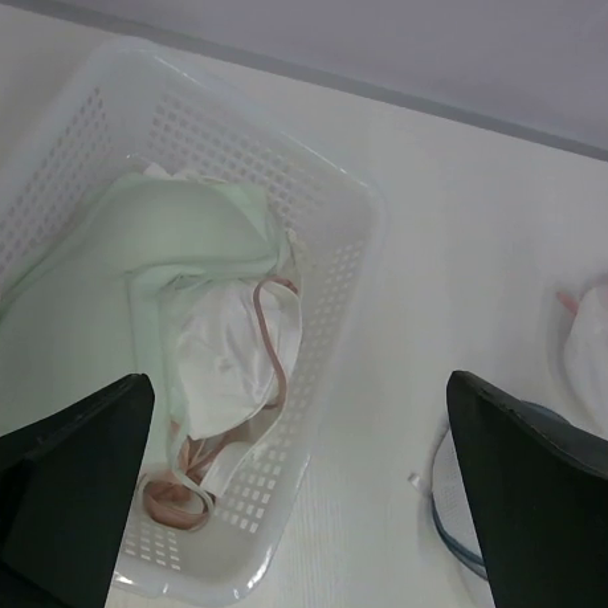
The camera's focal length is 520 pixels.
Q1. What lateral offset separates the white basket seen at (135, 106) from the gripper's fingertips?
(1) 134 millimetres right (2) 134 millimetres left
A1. 2

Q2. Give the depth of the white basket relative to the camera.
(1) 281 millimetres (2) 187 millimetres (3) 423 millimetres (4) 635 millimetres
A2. 3

